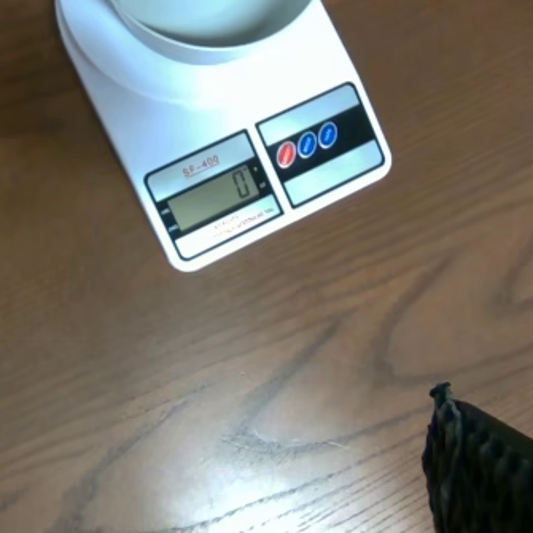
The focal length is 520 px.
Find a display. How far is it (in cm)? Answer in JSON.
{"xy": [228, 191], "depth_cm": 30.3}
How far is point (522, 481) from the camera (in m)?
0.07
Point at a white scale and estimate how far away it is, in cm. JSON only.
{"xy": [248, 140], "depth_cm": 30.4}
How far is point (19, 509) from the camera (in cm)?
29.5
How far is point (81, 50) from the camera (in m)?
0.29
